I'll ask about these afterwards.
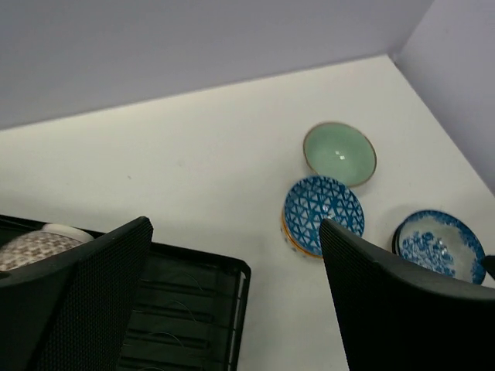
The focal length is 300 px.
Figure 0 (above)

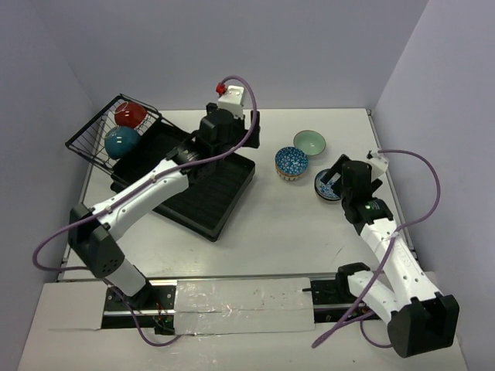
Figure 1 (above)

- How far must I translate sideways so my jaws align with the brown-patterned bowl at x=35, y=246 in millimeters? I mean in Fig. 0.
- left by 192 mm
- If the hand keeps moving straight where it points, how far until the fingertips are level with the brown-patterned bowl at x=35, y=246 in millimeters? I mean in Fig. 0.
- 52 mm
